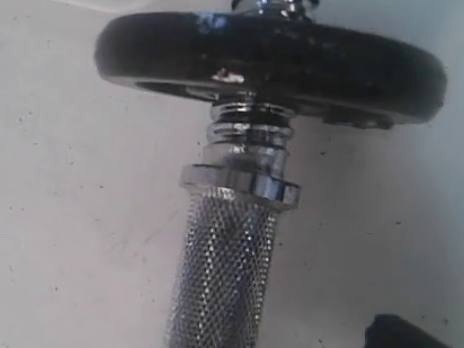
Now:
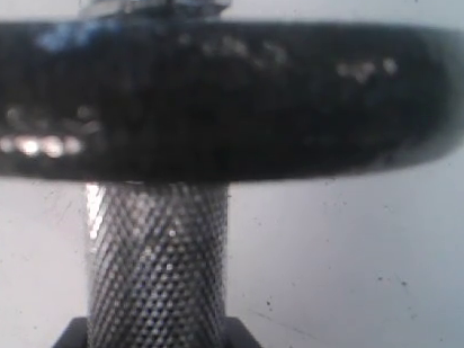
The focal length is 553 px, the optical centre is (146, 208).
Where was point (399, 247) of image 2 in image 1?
[438, 279]
